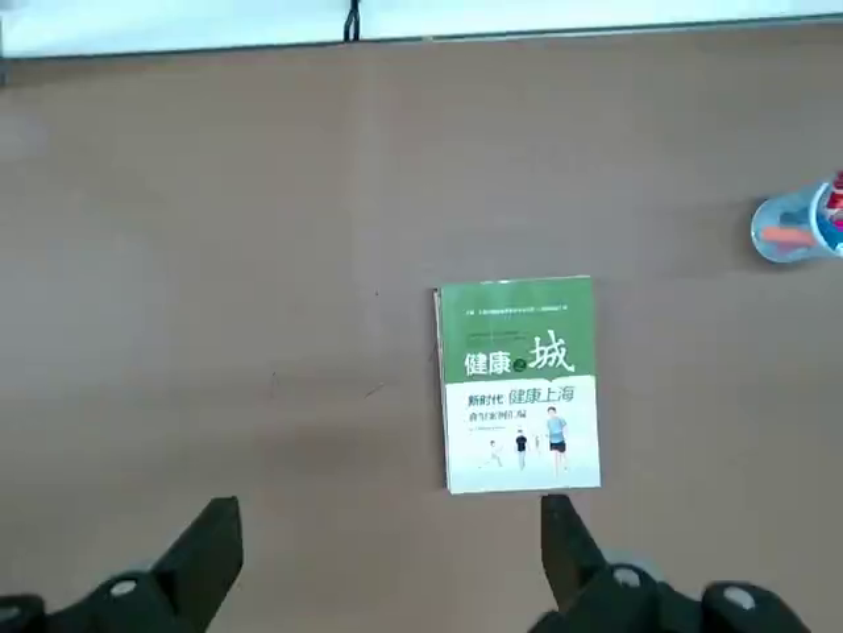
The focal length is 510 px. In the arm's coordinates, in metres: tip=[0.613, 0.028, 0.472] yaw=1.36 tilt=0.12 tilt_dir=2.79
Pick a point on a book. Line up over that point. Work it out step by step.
Book: pixel (516, 339)
Where the gripper would land: (411, 365)
Offset right in the image ≈ 0.120 m
Offset up in the image ≈ 0.031 m
Image right, in the arm's axes = (cos(yaw), sin(yaw)) = (cos(1.36), sin(1.36)) = (0.209, 0.978)
Image up, in the arm's axes = (-sin(yaw), cos(yaw)) = (-0.978, 0.209)
Move = offset right * image right + offset up * image up = 0.120 * (0.209, 0.978) + 0.031 * (-0.978, 0.209) = (-0.005, 0.124) m
Target = tip + move = (0.613, 0.028) + (-0.005, 0.124) = (0.608, 0.152) m
Length of the move = sqrt((-0.005)^2 + 0.124^2) = 0.124 m
Already lined up (within 0.02 m)? 0.124 >= 0.02, so no
